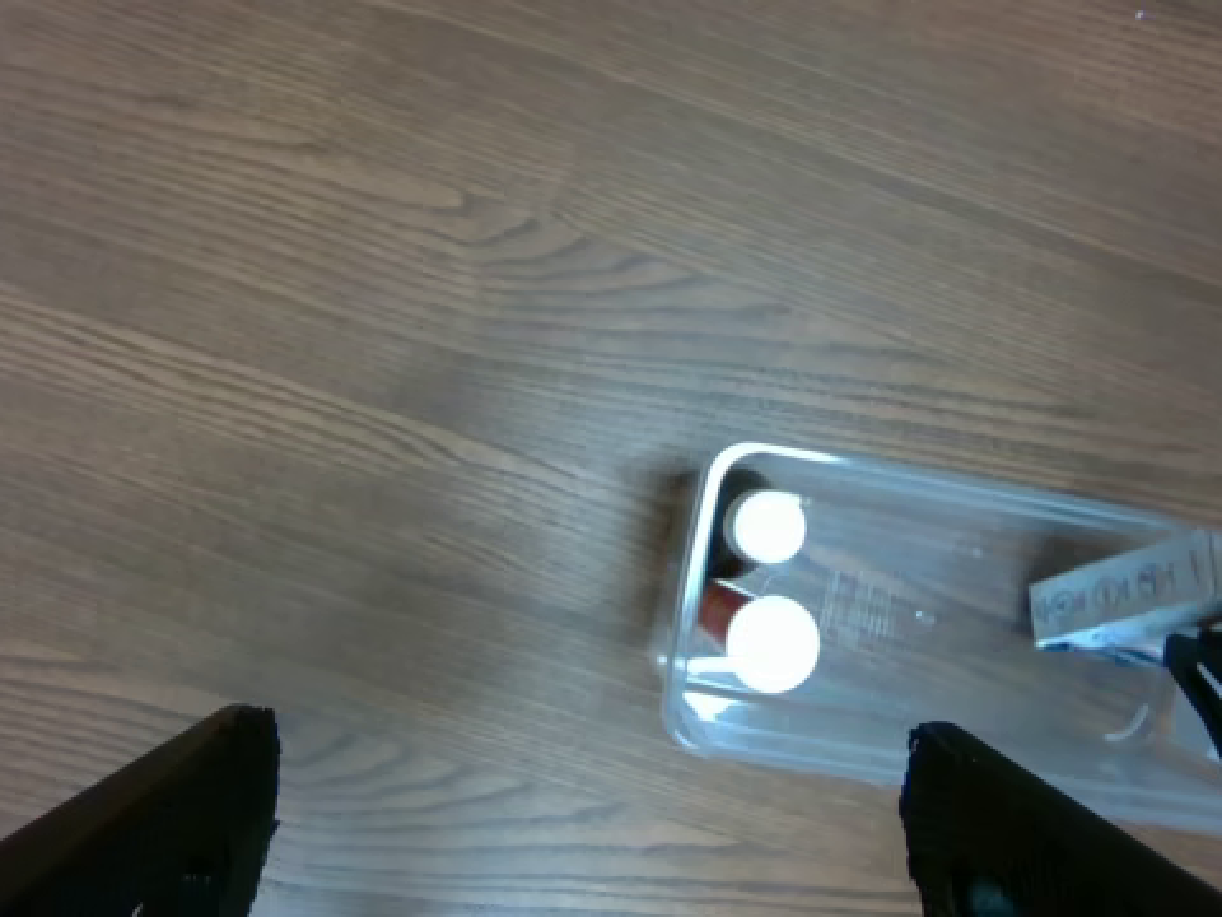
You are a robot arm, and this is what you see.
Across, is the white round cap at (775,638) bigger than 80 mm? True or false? False
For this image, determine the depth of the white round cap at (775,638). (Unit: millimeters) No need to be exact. 299 mm
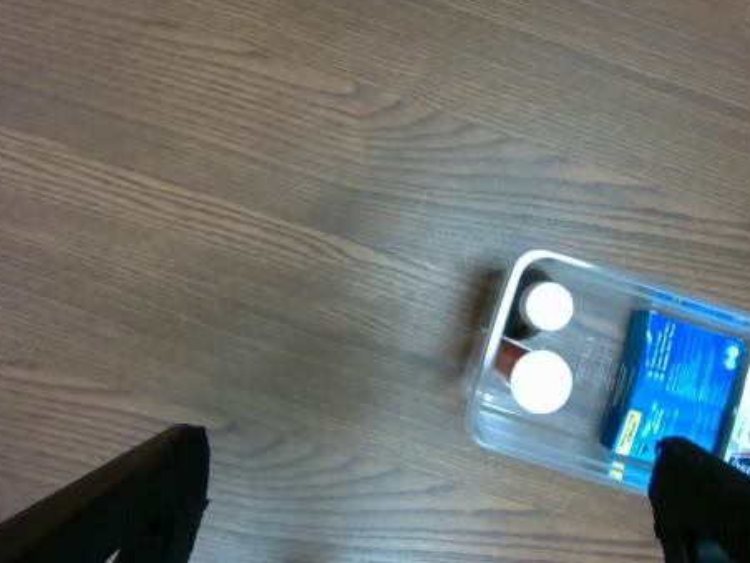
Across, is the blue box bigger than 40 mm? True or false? True
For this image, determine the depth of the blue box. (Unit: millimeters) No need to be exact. 414 mm
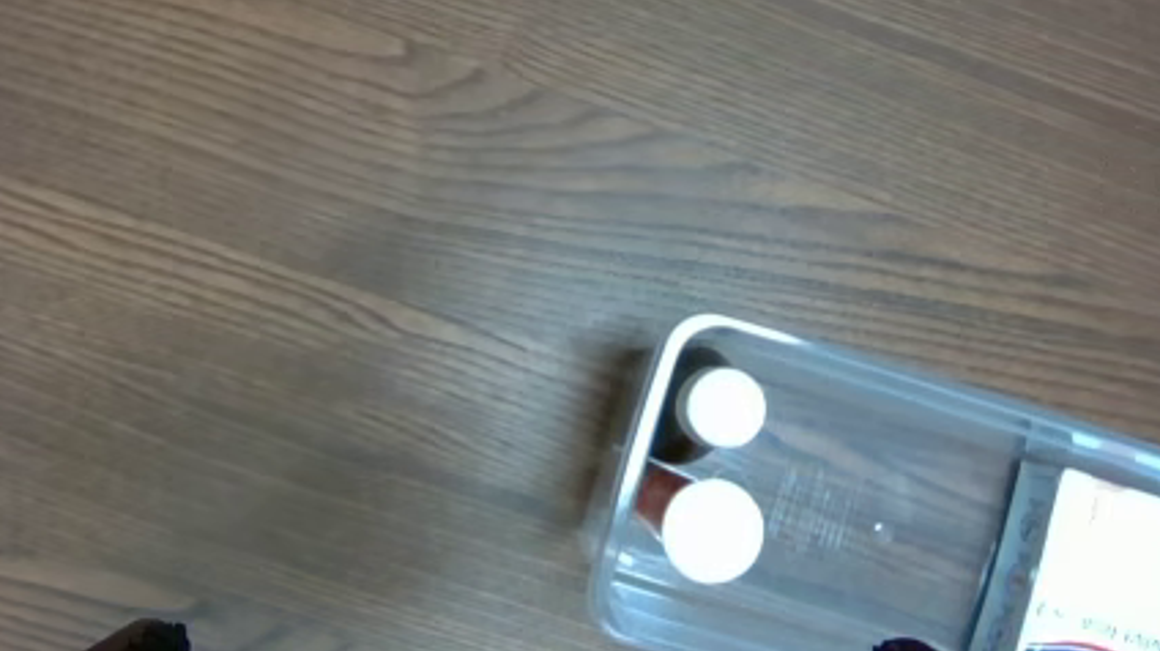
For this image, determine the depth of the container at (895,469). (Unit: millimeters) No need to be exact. 451 mm
